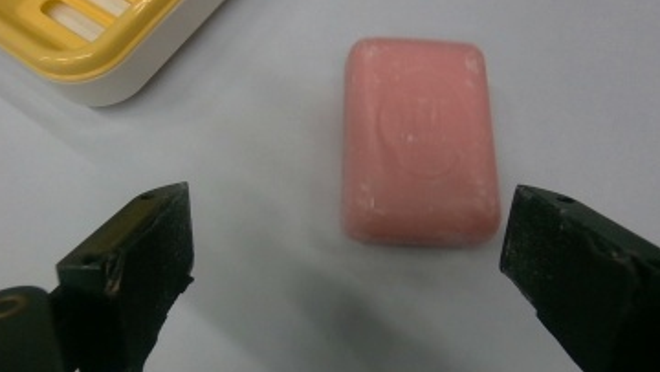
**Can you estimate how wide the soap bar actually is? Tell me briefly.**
2.1 inches wide.

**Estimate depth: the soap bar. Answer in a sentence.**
The soap bar sits about 5.5 inches away.

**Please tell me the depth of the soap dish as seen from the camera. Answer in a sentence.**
It's about 7.0 inches away.

